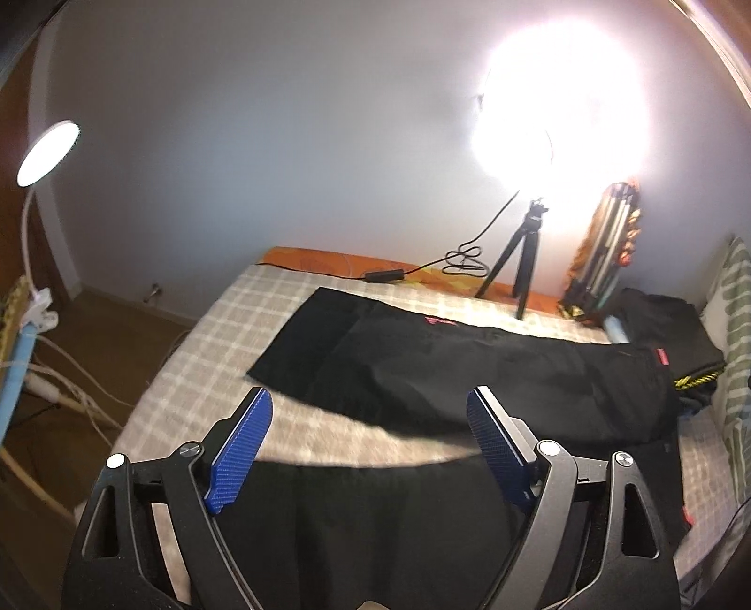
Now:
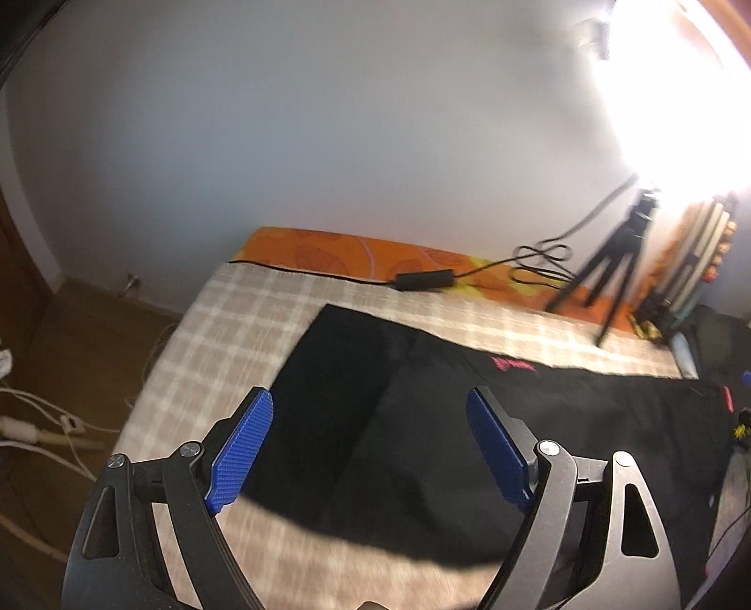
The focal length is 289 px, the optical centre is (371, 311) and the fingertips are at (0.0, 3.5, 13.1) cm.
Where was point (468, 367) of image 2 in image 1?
[408, 319]
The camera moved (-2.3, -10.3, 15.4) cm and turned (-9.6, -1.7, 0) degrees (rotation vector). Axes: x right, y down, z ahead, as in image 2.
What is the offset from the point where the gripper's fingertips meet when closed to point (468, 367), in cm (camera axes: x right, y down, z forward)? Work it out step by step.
Same point in image 1: (408, 319)
Lens distortion: small
Without the rotation = (408, 319) rotated by (9.6, 1.7, 0) degrees = (417, 270)
Parallax in y = 270 - 367 = -97 px
Pixels from centre = 270 - 311 = -41 px
Depth = (focal length · move down - pixels from centre · move ahead) / parallax = (289 · (-10.3) - (-41) · 15.4) / (-97) = (-2976.7 - (-631.4)) / (-97) = -2345.3 / (-97) = 24.2 cm
Right of the camera ≈ 8.6 cm
Down from the camera ≈ 5.0 cm
Offset = (right, down, depth) - fingertips = (8.6, 5.0, 24.2) - (0.0, 3.5, 13.1) = (8.6, 1.5, 11.1) cm
Is that point where the fingertips would close? no
